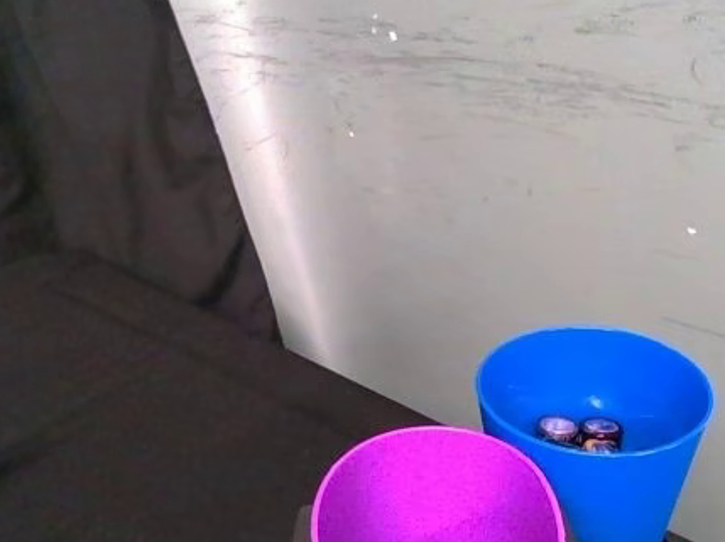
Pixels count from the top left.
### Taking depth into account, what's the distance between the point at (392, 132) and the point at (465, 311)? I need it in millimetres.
~222 mm

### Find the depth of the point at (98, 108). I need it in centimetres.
77.9 cm, roughly.

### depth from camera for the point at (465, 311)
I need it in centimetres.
78.1 cm from the camera.

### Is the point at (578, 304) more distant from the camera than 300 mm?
yes

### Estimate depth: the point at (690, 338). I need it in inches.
Its depth is about 22.8 in.

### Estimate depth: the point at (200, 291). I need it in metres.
That's 0.876 m.

